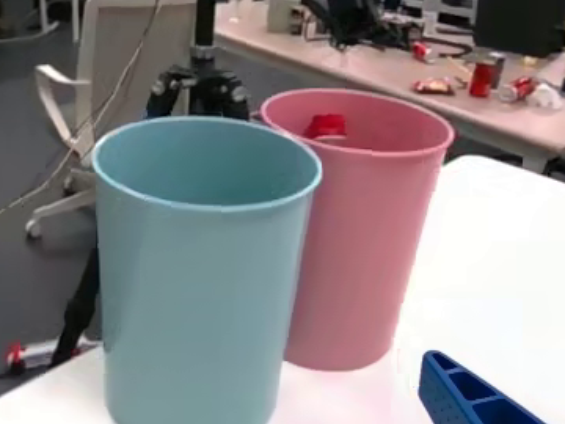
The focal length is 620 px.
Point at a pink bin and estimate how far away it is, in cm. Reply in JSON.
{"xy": [361, 244], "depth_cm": 50.3}
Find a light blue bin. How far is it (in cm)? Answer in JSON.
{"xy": [204, 292], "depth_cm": 40.2}
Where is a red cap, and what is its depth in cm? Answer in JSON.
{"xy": [327, 124], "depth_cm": 59.3}
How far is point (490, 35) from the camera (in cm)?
230.9
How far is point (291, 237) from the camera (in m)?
0.411
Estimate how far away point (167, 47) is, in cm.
206.5
